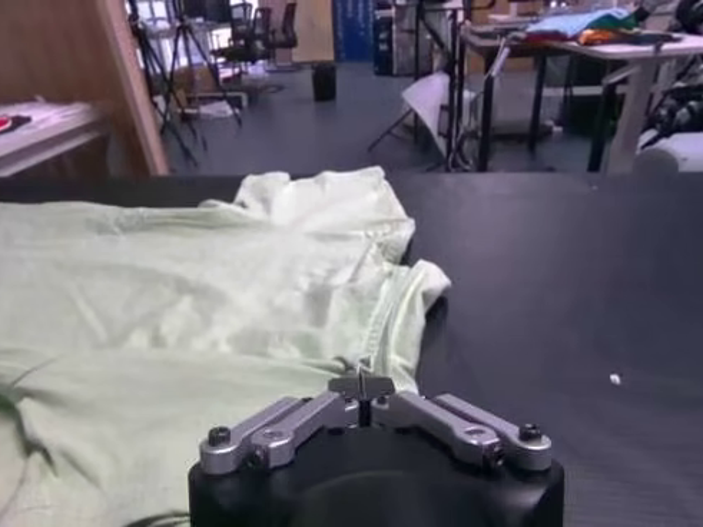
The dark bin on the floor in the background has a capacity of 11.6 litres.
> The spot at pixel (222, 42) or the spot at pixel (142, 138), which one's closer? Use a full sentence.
Comparing the spot at pixel (142, 138) with the spot at pixel (222, 42), the nearer to the camera is the spot at pixel (142, 138).
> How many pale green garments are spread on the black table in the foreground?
Just one
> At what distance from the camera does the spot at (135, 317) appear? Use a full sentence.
The spot at (135, 317) is at a depth of 31.6 cm.
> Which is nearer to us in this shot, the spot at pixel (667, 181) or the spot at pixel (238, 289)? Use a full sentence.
Between the spot at pixel (238, 289) and the spot at pixel (667, 181), the nearer to the camera turns out to be the spot at pixel (238, 289).
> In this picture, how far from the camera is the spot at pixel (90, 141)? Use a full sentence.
From where the picture was taken, the spot at pixel (90, 141) is about 112.1 cm away.
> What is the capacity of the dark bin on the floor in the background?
11.6 litres
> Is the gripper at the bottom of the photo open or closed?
Closed
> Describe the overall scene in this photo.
A gripper with silver metal linkages reaches over a black table where a pale green piece of fabric lies wrinkled on the left. Behind the table is a cluttered workspace with a grey floor, office chairs, tripods and desks. Colourful fabrics are piled on a desk at the upper right.
